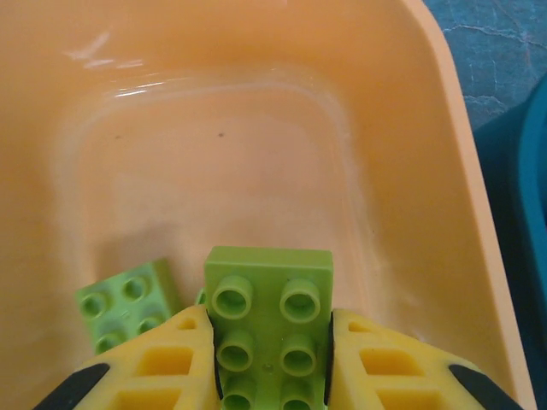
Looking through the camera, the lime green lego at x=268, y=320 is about 7.9 cm away.
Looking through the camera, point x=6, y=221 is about 11.6 cm away.
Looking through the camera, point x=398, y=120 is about 13.2 cm away.
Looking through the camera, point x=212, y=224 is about 15.2 cm away.
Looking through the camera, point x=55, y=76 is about 12.7 cm away.
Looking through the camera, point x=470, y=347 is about 11.4 cm away.
